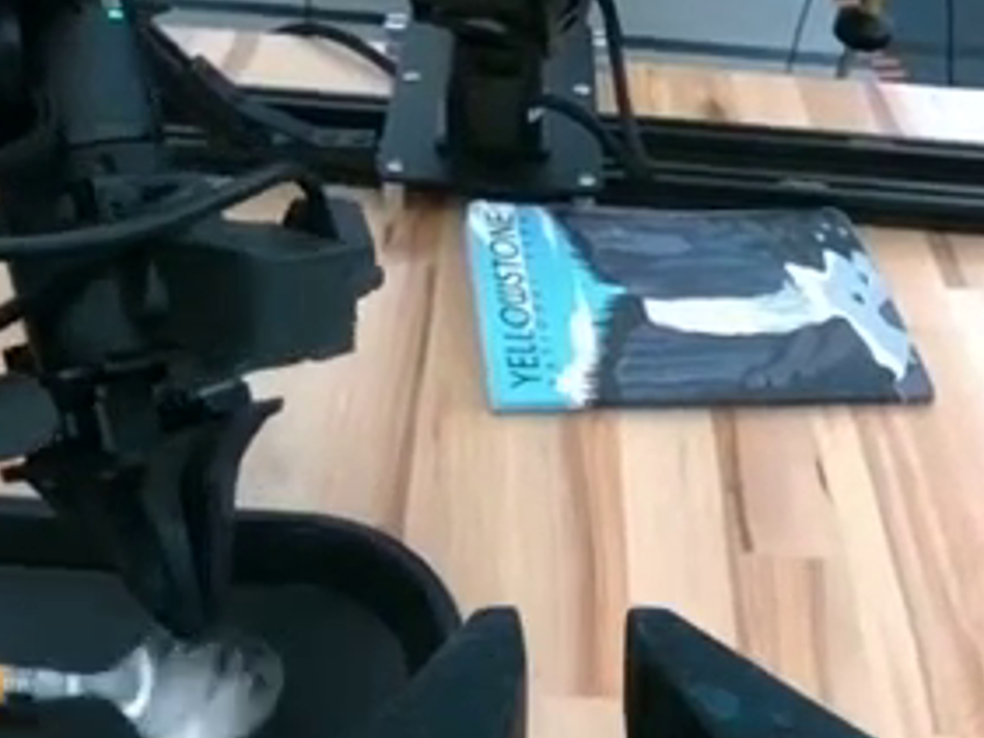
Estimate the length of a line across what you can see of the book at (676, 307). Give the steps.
Actual span ≈ 22.1 cm
Edge pixels: (477, 307), (894, 307)
Span in the image = 894 − 477 = 417 px
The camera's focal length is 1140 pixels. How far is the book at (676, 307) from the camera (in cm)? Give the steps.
Depth = focal length × actual span ÷ span in the image = 1140 × 22.1 ÷ 417 = 60.4 cm
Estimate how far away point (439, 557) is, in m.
0.47
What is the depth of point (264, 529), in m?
0.45
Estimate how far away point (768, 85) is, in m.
0.77
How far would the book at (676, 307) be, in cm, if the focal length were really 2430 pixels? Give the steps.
Depth = focal length × actual span ÷ span in the image = 2430 × 22.1 ÷ 417 = 128.8 cm
